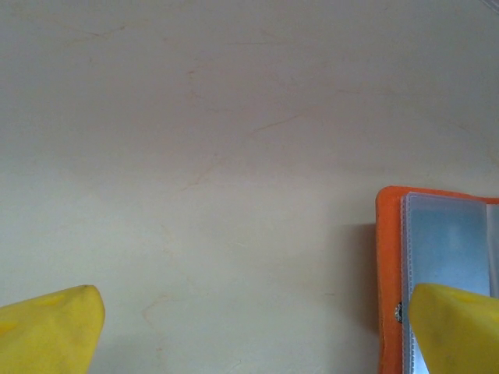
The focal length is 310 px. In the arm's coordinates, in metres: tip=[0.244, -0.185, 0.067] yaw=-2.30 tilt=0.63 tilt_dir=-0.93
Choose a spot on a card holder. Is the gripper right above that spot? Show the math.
Card holder: pixel (437, 257)
Going straight down, the gripper lands at: (239, 278)
Error right in the image ~ 0.080 m
Error up in the image ~ 0.010 m
Image right, in the arm's axes = (cos(yaw), sin(yaw)) = (cos(-2.30), sin(-2.30)) = (-0.666, -0.746)
Image up, in the arm's axes = (-sin(yaw), cos(yaw)) = (0.746, -0.666)
Move = error right * image right + error up * image up = 0.080 * (-0.666, -0.746) + 0.010 * (0.746, -0.666) = (-0.046, -0.066) m
New position = tip + move = (0.244, -0.185) + (-0.046, -0.066) = (0.198, -0.251) m
Length of the move = sqrt((-0.046)**2 + (-0.066)**2) = 0.080 m
Lined up (within 0.02 m)? 0.080 >= 0.02, so no
